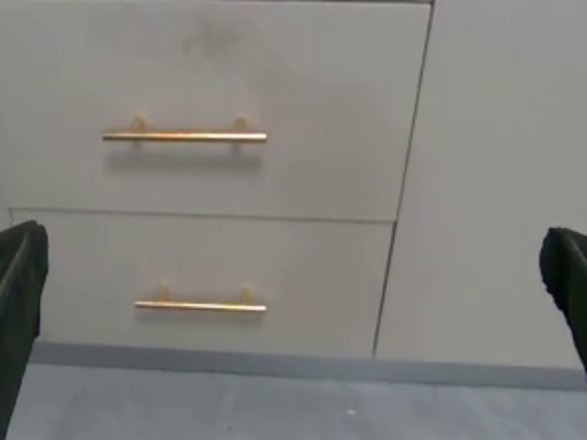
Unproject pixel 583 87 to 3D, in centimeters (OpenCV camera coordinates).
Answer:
(25.1, -11.5, 59.7)

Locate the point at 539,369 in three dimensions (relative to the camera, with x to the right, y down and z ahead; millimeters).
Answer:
(315, 192, 855)

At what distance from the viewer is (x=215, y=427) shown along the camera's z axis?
0.767 m

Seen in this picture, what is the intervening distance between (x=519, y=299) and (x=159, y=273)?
0.416 m

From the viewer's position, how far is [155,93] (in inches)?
23.61

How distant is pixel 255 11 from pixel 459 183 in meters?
0.262

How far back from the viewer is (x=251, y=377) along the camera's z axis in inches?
32.44

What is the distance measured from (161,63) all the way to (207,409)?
41.9 cm

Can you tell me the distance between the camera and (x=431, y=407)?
2.615 feet

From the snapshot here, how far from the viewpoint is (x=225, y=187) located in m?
0.667

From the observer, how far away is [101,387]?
0.806m

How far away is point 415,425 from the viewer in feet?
2.544

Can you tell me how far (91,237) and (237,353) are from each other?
25.4cm

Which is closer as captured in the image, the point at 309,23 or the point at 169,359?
the point at 309,23

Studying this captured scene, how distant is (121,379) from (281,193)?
33.9cm

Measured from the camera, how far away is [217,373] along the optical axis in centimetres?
82.8

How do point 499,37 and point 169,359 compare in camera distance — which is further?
point 169,359

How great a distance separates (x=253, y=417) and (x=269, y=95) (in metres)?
0.391

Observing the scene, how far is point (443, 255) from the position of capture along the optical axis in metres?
0.725

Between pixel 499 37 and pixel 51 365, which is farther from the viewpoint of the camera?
pixel 51 365

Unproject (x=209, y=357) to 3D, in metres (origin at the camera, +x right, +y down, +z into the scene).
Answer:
(-0.109, 0.179, 0.849)
